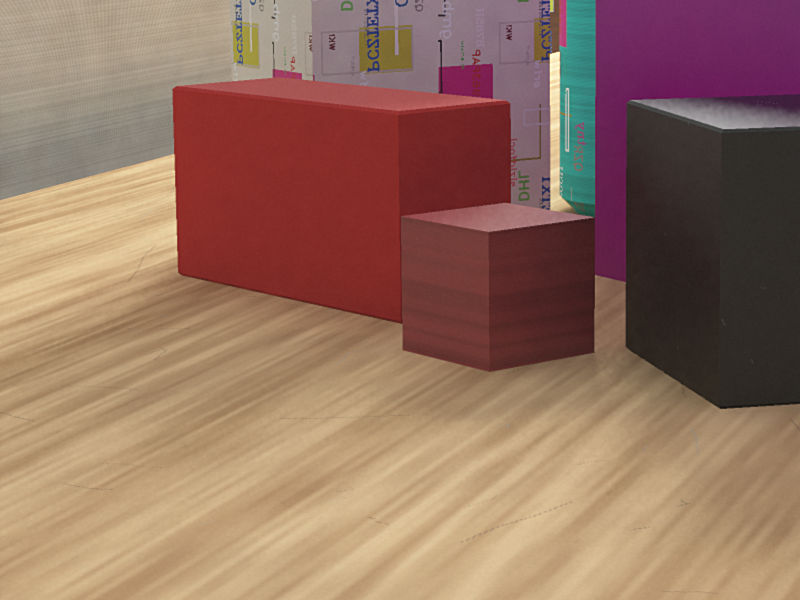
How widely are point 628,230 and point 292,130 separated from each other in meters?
0.123

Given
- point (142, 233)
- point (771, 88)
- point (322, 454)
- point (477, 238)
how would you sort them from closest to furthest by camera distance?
1. point (322, 454)
2. point (477, 238)
3. point (771, 88)
4. point (142, 233)

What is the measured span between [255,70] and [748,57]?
8.12 inches

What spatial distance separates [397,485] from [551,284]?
0.132 meters

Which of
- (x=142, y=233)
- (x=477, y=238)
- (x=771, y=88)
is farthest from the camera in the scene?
(x=142, y=233)

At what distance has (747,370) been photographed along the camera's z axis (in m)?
0.562

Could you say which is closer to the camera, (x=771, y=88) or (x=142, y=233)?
(x=771, y=88)

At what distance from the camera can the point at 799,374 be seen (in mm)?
565

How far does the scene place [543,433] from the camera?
1.778ft

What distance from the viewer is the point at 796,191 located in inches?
21.92

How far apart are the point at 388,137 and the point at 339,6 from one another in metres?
0.126

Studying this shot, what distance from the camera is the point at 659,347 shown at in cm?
60.4

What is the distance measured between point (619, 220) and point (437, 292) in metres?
0.129

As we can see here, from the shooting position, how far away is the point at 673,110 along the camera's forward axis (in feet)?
1.947

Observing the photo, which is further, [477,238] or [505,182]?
[505,182]

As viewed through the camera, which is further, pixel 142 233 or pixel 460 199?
pixel 142 233

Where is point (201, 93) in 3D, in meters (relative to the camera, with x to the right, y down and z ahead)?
(-0.062, -0.064, 0.733)

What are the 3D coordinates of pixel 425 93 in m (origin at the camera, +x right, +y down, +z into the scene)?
(0.008, -0.062, 0.710)

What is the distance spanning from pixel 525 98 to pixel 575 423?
0.942 ft

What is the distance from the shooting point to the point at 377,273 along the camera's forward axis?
677 mm

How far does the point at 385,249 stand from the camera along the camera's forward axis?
0.672m

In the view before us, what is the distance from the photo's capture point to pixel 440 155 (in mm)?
672

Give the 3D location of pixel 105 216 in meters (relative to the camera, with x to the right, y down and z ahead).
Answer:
(-0.111, -0.031, 0.886)
